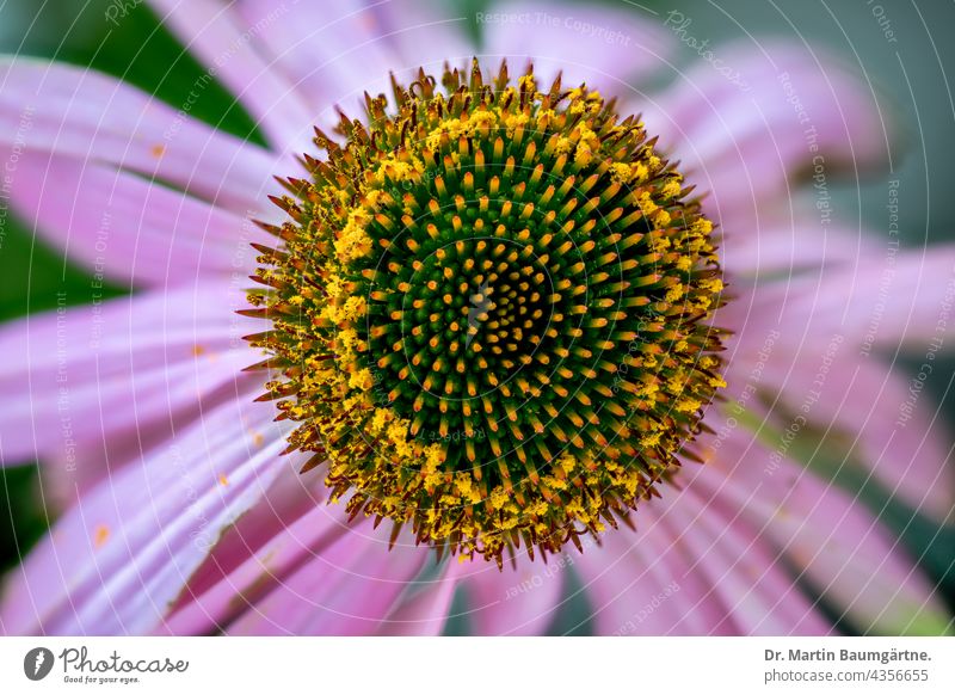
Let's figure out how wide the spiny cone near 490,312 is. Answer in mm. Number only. 34
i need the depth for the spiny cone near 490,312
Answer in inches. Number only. 2.5
